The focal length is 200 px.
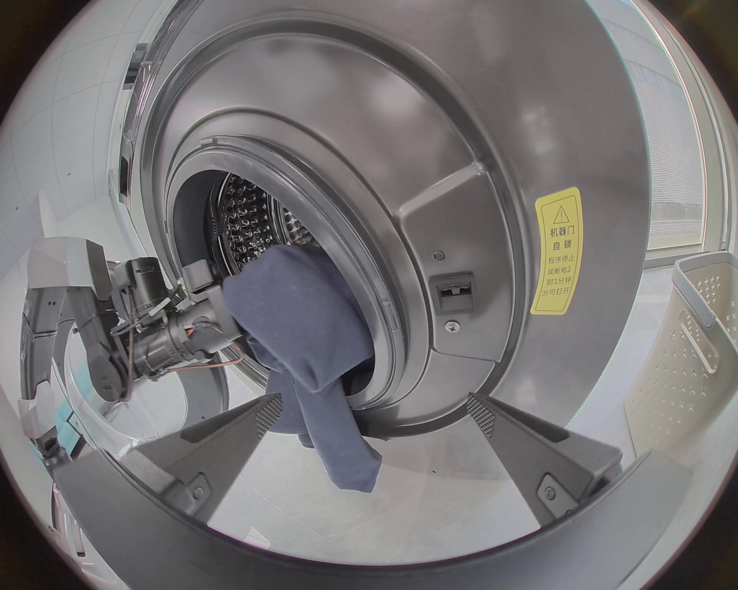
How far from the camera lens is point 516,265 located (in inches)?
2.87

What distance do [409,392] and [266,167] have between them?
196 millimetres

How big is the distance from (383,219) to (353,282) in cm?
4.0

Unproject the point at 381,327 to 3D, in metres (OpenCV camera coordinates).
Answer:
(0.007, 0.020, 0.125)

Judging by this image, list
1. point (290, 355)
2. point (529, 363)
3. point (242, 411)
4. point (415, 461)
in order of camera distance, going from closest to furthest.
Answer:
1. point (242, 411)
2. point (529, 363)
3. point (290, 355)
4. point (415, 461)

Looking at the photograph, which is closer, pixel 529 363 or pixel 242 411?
pixel 242 411

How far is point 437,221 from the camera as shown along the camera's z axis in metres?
0.081

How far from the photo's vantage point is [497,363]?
0.106 m

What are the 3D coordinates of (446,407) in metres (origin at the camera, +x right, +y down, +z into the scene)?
(0.068, 0.100, 0.157)

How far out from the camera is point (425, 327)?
4.58 inches

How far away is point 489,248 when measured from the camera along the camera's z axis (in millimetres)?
76

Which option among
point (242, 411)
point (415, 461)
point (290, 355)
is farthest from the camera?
point (415, 461)

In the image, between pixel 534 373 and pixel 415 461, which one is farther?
pixel 415 461

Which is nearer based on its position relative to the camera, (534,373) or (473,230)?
(473,230)

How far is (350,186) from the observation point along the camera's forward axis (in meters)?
0.087

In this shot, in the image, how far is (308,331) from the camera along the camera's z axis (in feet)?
0.433

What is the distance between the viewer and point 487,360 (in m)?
0.109

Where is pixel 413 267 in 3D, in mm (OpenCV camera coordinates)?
(22, -14, 99)

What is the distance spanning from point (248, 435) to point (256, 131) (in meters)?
0.153

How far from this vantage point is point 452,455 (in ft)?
0.712

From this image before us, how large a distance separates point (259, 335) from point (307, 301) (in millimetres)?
43

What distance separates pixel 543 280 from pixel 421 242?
58mm

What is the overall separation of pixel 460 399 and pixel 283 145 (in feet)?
0.693
